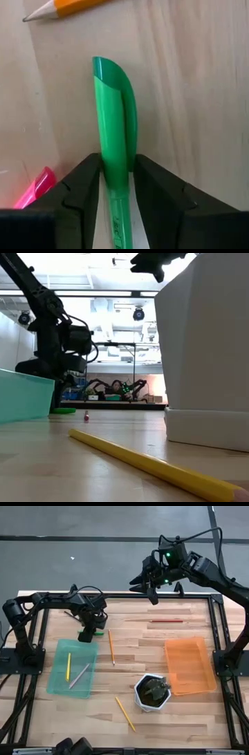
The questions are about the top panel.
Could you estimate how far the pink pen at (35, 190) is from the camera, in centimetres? 9
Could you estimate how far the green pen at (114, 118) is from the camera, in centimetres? 9
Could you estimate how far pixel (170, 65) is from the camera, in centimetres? 10
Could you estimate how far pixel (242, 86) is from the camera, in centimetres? 11
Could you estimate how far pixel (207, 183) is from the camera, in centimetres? 12
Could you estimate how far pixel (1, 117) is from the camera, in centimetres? 9
